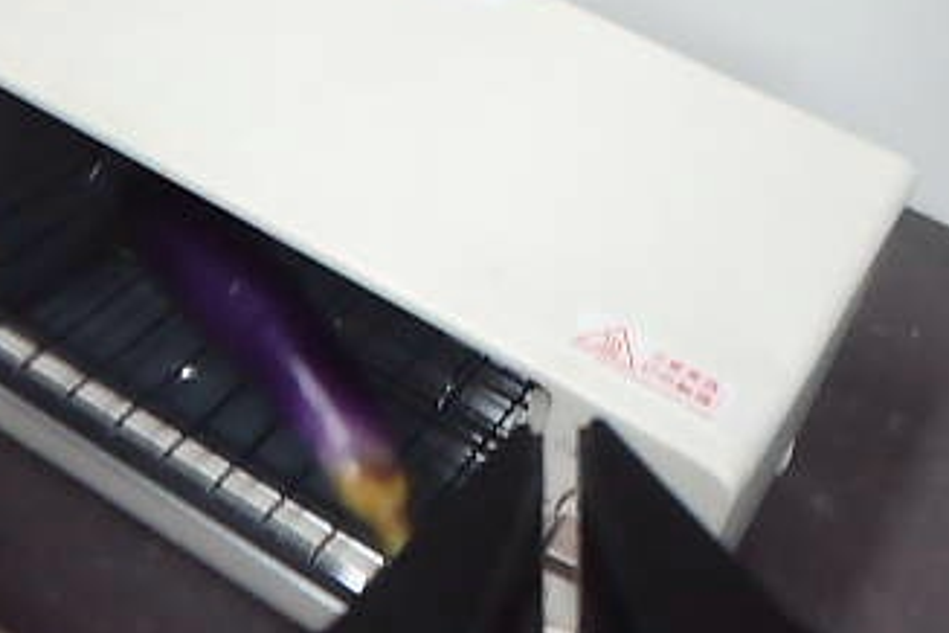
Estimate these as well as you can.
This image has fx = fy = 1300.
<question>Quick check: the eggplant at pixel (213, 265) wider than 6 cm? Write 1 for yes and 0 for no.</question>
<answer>0</answer>
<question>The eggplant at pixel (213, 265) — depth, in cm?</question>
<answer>56.4 cm.</answer>
